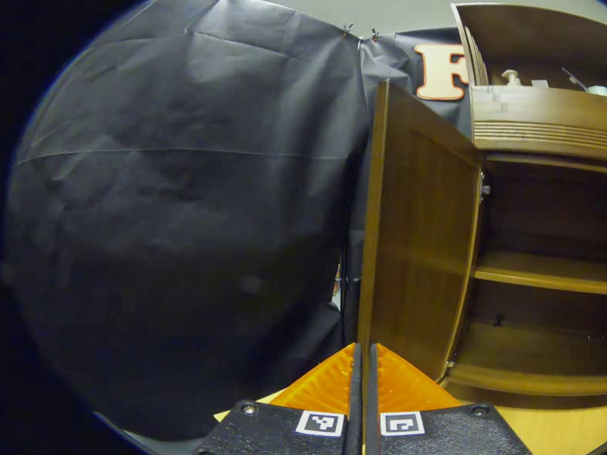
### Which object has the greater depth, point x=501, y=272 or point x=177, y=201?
point x=177, y=201

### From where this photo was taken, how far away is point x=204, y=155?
approx. 475 mm

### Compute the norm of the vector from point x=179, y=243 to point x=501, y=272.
approx. 596 mm

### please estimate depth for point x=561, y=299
approx. 400 mm

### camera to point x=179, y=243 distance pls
approx. 458 mm

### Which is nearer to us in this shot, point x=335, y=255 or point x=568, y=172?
point x=568, y=172

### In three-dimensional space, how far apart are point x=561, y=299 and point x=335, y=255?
approx. 736 mm

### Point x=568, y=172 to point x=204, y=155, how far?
approx. 690 mm

